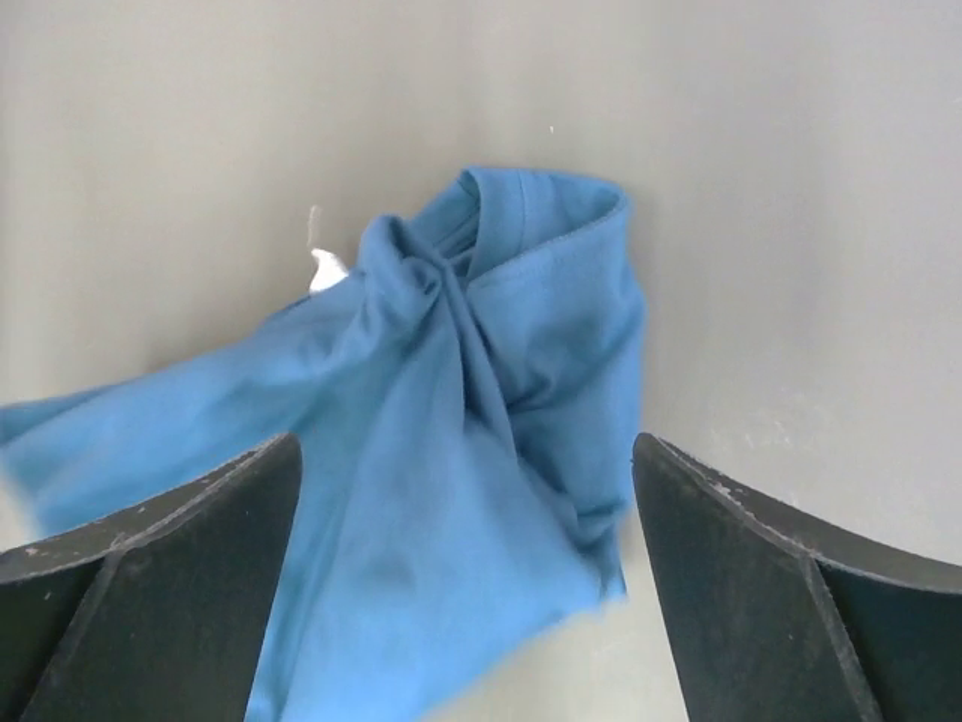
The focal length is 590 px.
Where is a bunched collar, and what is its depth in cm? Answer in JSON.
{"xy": [519, 226], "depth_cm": 25.2}
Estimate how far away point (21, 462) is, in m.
0.239
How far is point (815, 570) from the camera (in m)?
0.071
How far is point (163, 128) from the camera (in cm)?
30.5
